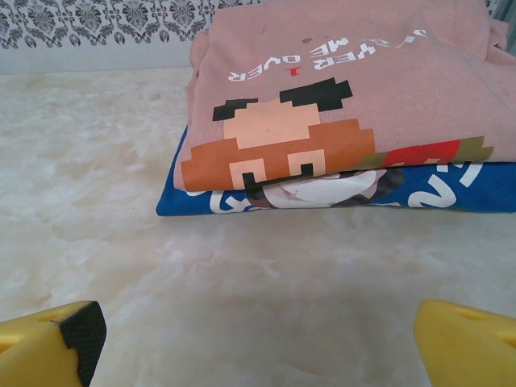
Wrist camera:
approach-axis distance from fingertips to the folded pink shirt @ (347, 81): 13.4 centimetres
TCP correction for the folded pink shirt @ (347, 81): right by 5.4 centimetres, then up by 5.2 centimetres
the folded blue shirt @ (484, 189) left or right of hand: right
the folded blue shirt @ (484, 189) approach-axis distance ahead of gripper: 11.2 centimetres
